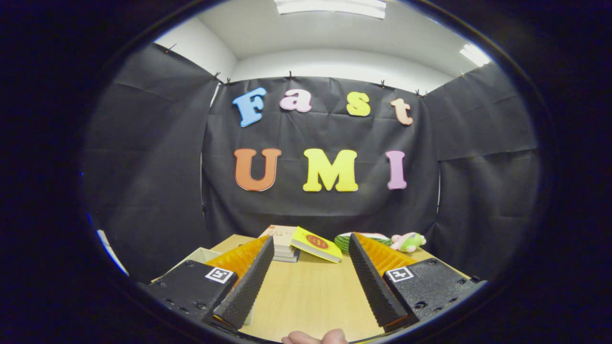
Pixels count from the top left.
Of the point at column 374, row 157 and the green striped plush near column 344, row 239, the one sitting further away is the point at column 374, row 157.
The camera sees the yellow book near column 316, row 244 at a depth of 645 mm.
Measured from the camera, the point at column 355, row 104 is 997 mm away.
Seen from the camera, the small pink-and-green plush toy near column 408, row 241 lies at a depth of 622 mm.
